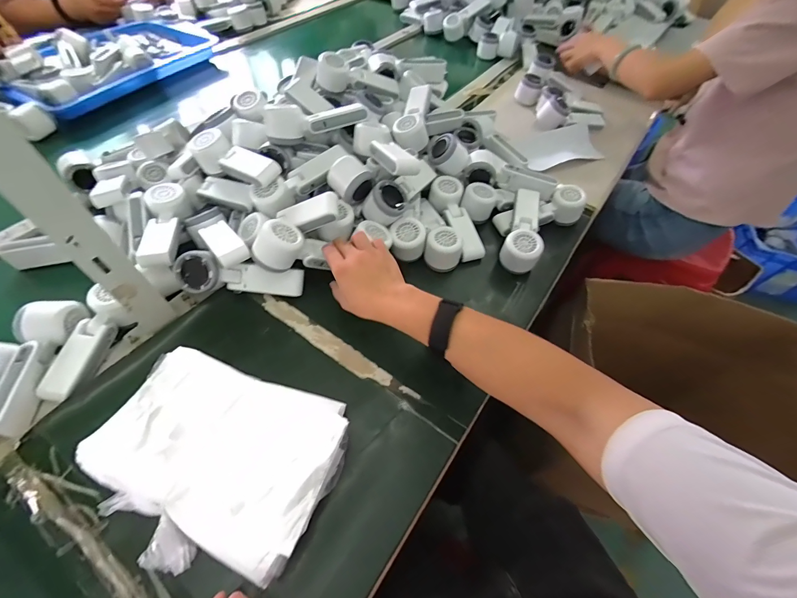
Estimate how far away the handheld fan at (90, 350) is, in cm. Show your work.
Edge pixels: (109, 292), (50, 402)
Actual span ≈ 15.9 cm
Span in pixels = √((109 − 50)² + (402 − 292)²) = 125 px
Focal length ≈ 360 px
Depth = focal length × actual span ÷ span in pixels = 360 × 15.9 ÷ 125 = 45.8 cm
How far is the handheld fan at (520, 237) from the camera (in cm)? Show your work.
Edge pixels: (538, 192), (514, 273)
Actual span ≈ 14.5 cm
Span in pixels = √((538 − 514)² + (273 − 192)²) = 84 px
Depth = focal length × actual span ÷ span in pixels = 360 × 14.5 ÷ 84 = 62.1 cm
